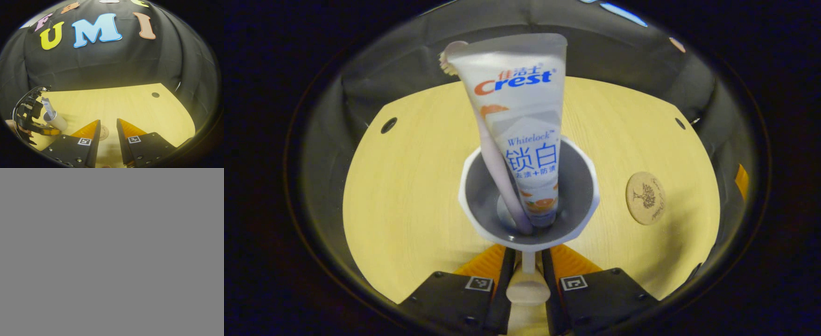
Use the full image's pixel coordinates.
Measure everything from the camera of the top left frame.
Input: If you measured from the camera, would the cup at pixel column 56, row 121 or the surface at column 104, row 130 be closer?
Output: The cup at pixel column 56, row 121.
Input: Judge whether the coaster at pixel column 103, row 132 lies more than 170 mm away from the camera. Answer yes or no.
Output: Yes.
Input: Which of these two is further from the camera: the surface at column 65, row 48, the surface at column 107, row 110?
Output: The surface at column 65, row 48.
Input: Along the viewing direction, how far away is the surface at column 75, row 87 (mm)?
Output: Around 619 mm.
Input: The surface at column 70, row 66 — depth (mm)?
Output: Around 529 mm.
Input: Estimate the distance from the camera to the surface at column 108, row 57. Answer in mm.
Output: Around 488 mm.
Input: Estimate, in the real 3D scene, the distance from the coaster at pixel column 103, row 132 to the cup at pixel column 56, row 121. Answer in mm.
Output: Around 191 mm.
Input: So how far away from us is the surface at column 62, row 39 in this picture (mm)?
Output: Around 412 mm.
